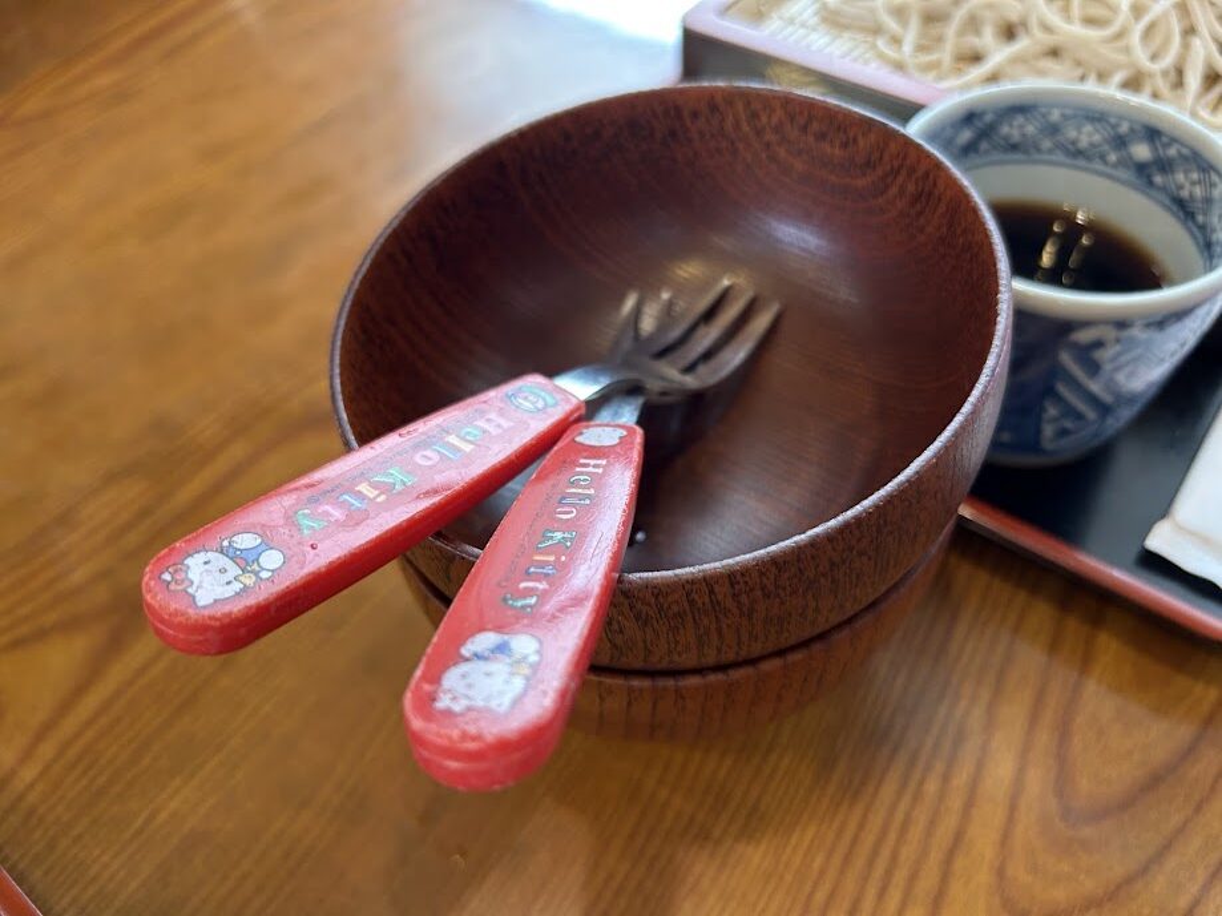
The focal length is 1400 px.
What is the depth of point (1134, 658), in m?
0.28
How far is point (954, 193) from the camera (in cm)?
27.4
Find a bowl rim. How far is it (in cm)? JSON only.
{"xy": [850, 512], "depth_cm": 21.9}
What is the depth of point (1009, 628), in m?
0.28
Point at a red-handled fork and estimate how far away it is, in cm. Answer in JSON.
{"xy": [380, 499], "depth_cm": 22.0}
